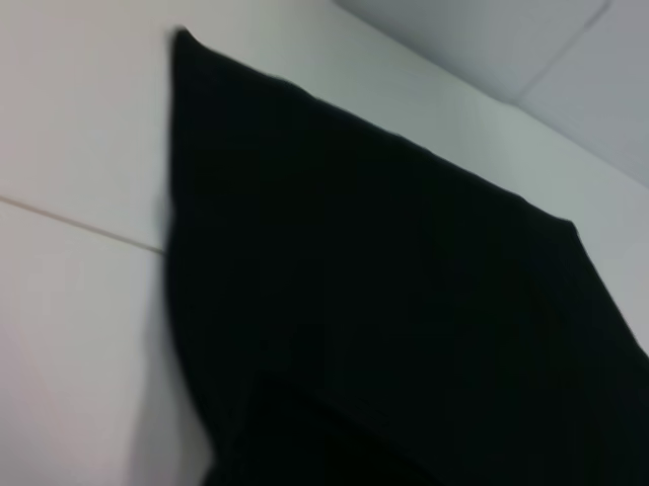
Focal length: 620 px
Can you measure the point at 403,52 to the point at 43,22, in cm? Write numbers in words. Fifty-three centimetres
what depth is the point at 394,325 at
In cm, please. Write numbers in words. Forty-two centimetres
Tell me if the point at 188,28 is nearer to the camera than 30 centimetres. No
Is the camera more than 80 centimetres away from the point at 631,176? Yes
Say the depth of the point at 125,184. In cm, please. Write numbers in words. Thirty-seven centimetres
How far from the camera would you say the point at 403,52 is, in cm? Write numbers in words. Eighty-five centimetres
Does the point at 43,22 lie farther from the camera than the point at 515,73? No
